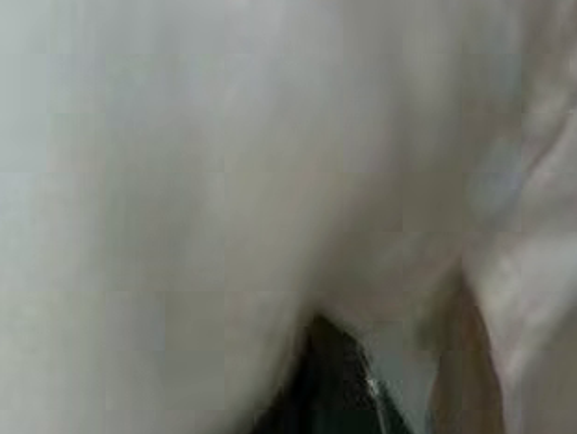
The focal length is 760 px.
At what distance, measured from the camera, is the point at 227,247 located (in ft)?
0.235

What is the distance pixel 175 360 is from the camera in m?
0.068

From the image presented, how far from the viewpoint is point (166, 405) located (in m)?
0.067

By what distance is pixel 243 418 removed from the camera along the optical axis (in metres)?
0.071

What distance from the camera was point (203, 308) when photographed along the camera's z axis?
0.069 m

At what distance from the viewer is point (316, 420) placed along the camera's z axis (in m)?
0.074

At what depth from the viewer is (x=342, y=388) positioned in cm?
7.5

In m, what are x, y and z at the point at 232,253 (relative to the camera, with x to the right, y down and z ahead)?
(-0.005, 0.003, 0.072)

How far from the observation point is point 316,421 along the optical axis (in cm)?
7.3

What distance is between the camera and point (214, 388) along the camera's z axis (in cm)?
7.0
